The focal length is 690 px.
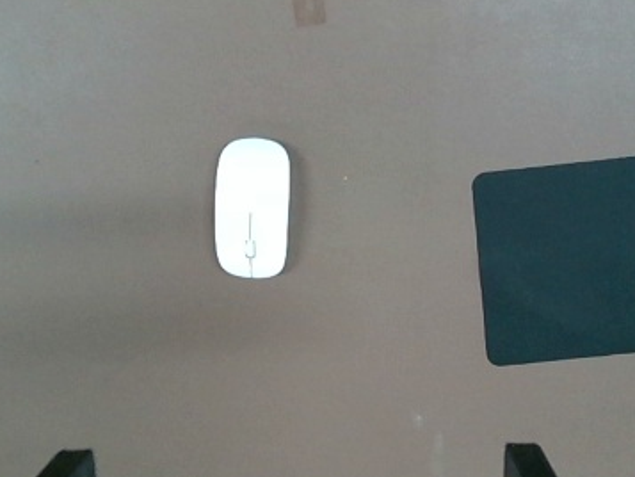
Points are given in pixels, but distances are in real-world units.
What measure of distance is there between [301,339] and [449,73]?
0.807ft

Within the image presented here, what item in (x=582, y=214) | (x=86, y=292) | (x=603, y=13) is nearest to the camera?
(x=603, y=13)

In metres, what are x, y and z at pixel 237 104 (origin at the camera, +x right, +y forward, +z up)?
(-0.063, 0.542, 0.106)

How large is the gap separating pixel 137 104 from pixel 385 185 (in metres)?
0.206

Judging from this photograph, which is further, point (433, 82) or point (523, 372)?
point (523, 372)

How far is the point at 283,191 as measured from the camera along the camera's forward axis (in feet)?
1.776

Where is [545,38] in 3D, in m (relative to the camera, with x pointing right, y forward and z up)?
(0.175, 0.515, 0.154)

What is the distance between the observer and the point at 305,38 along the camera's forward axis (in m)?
0.527

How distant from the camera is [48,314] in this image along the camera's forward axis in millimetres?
588

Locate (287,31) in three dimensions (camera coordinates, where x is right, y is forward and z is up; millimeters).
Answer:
(-23, 527, 161)

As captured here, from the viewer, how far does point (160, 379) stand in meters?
0.595

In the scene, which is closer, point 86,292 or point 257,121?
point 257,121

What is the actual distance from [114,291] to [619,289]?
41.4cm

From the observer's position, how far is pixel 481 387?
1.894 feet

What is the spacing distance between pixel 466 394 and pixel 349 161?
218 mm

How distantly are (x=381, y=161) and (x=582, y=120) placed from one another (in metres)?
0.161

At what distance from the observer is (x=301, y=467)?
1.978 feet

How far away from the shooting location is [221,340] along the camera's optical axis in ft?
1.915

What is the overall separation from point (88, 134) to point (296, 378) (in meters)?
0.262

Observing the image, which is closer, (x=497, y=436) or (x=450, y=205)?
(x=450, y=205)

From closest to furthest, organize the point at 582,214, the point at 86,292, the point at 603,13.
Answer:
1. the point at 603,13
2. the point at 582,214
3. the point at 86,292

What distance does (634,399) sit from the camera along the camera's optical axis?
57.1 centimetres

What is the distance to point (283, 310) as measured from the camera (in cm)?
57.5
